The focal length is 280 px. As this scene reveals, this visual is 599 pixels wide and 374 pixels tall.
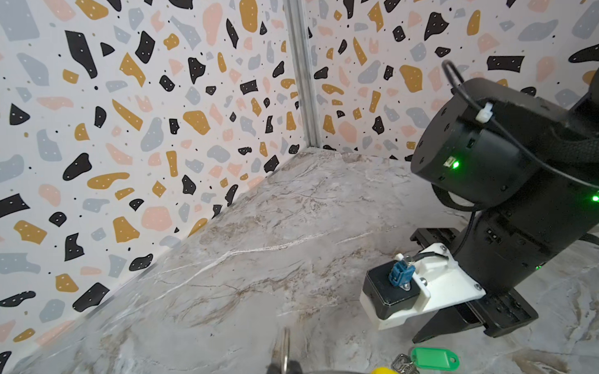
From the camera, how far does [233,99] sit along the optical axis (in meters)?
0.650

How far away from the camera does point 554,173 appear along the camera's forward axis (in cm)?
18.9

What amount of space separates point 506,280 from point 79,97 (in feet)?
1.915

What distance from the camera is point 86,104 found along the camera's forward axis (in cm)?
43.4

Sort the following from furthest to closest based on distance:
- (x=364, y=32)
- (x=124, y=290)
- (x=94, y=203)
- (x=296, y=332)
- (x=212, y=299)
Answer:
(x=364, y=32)
(x=124, y=290)
(x=94, y=203)
(x=212, y=299)
(x=296, y=332)

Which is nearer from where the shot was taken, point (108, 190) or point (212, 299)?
point (212, 299)

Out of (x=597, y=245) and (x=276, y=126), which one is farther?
(x=276, y=126)

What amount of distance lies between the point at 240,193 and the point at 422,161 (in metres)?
0.548

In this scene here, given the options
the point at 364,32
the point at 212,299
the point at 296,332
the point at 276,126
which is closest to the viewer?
the point at 296,332

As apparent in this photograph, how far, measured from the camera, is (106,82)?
0.453 metres

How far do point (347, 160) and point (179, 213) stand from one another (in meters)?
0.421

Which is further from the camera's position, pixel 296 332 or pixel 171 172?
pixel 171 172

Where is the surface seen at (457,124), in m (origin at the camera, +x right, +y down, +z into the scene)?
(0.102, -0.037, 0.194)

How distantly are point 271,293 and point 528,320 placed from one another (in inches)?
11.77

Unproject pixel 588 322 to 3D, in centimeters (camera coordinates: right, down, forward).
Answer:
(31.6, 14.1, 31.0)

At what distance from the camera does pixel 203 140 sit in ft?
1.977

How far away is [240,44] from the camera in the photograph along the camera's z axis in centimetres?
64.5

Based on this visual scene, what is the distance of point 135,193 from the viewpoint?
1.662 feet

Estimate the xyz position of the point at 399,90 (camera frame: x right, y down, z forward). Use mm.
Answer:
(223, -200, 677)

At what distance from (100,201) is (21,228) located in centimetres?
11.1

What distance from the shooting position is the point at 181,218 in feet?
1.924

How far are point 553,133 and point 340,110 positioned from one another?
63.6 centimetres

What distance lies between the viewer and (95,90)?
1.452 ft
